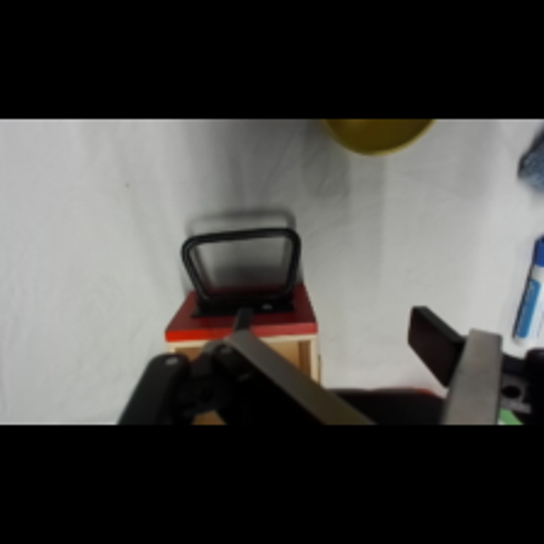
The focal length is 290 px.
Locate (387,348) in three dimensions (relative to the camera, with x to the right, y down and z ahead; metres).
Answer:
(0.134, 0.086, 0.344)

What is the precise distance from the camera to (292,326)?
22.7 cm

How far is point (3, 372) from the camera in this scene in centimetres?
34.5

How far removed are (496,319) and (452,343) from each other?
28.6 centimetres

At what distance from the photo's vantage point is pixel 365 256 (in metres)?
0.298

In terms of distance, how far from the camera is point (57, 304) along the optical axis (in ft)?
1.021

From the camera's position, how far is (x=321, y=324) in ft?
1.079

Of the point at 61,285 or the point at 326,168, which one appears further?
the point at 61,285

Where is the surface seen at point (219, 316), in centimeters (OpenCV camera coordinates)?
(-4.5, 3.5, 24.8)

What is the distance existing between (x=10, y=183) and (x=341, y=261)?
31.2 centimetres

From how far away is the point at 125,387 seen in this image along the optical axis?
0.359 meters

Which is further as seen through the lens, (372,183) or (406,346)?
(406,346)

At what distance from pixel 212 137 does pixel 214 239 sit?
87mm

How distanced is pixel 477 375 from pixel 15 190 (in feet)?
1.172

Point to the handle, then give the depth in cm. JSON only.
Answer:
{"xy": [241, 258], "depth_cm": 29.5}

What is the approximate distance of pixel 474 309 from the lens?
326 mm

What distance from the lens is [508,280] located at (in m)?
0.312

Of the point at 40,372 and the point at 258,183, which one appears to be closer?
the point at 258,183
